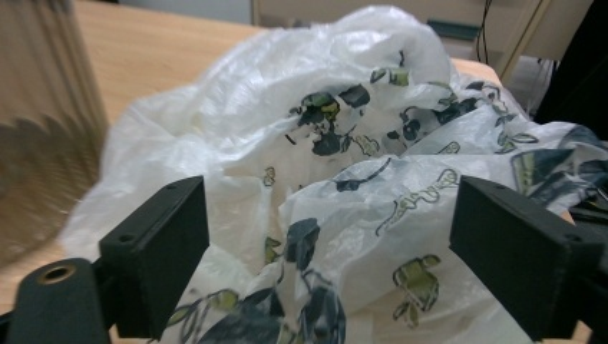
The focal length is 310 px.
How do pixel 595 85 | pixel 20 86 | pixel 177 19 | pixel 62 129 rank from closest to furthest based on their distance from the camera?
pixel 20 86 → pixel 62 129 → pixel 177 19 → pixel 595 85

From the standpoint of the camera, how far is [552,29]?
118.2 centimetres

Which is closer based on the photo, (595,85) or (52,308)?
(52,308)

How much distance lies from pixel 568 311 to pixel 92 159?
0.766 ft

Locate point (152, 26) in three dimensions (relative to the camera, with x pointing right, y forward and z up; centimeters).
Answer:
(-22.5, 46.4, 22.0)

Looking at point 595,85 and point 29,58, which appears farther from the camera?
point 595,85

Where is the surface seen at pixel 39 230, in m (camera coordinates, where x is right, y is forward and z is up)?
(-0.149, 0.174, -0.033)

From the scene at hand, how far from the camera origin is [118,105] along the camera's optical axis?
11.49 inches

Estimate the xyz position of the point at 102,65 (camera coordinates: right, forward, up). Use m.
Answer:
(-0.231, 0.356, 0.124)

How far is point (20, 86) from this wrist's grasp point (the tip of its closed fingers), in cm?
15.9

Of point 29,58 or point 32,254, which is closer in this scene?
point 29,58

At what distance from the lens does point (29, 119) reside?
0.16 metres

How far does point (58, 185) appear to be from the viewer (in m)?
0.18

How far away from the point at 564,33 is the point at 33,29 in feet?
5.23

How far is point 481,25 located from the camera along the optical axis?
1241 mm

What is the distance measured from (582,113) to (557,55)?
346 mm

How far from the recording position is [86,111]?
0.19m

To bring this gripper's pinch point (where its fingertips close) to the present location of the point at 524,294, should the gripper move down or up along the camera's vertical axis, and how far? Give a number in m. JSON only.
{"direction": "down", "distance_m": 0.020}

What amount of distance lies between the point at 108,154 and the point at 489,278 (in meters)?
0.22

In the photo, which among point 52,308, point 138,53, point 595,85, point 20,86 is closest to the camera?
point 52,308

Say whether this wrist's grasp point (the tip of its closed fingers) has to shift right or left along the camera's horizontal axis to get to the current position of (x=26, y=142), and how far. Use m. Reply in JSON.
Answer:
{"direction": "left", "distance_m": 0.150}

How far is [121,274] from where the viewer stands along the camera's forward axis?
0.206 ft

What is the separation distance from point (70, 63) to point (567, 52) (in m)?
1.33

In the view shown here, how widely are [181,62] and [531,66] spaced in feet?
5.94

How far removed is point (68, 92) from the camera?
17.4 centimetres

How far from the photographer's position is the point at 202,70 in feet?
1.18

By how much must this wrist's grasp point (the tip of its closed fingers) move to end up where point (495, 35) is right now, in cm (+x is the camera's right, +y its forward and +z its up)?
(77.1, 113.5, 56.5)
